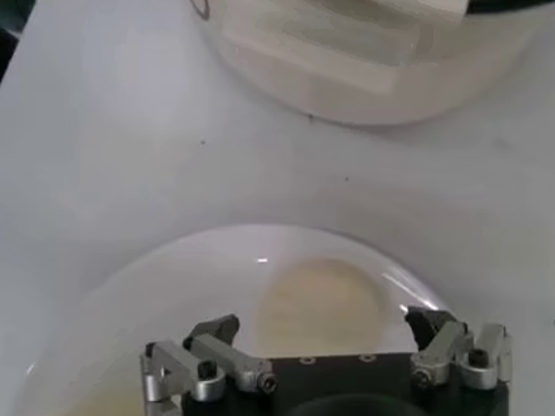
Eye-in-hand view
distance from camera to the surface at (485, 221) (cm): 31.0
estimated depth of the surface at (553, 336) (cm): 29.0
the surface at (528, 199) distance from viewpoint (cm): 31.6
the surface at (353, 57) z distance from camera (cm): 19.5
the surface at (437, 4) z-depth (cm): 12.6
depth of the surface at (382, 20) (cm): 17.3
